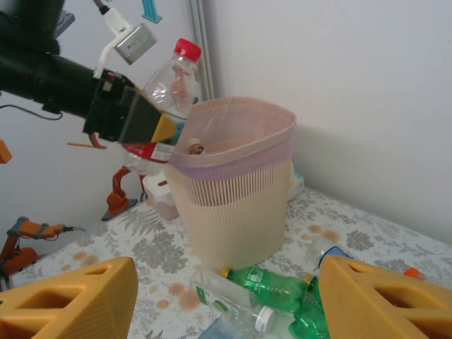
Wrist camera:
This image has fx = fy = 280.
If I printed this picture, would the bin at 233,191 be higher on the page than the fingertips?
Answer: yes
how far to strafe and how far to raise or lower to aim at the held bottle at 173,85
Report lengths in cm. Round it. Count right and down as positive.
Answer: -6, -1
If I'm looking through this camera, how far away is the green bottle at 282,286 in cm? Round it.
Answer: 49
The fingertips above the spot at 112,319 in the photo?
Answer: yes
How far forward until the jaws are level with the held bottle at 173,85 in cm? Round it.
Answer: 28
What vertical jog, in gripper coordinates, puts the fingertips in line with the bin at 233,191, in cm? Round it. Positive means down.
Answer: +16
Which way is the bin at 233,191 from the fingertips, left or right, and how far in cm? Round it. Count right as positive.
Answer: +1
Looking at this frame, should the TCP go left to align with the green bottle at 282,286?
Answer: no
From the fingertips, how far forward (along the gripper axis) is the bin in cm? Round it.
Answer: 33
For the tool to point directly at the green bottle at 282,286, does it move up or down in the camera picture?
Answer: down
